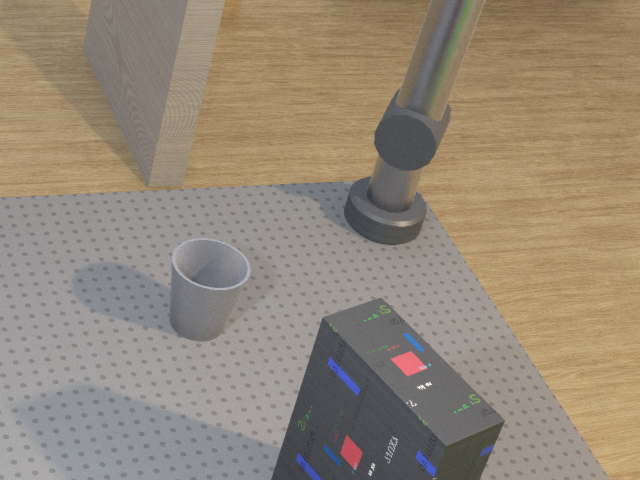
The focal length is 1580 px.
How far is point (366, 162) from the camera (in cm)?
340.4
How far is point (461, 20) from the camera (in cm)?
166.5
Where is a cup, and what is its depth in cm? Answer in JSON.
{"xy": [200, 302], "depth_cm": 158.0}
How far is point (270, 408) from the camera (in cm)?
157.1
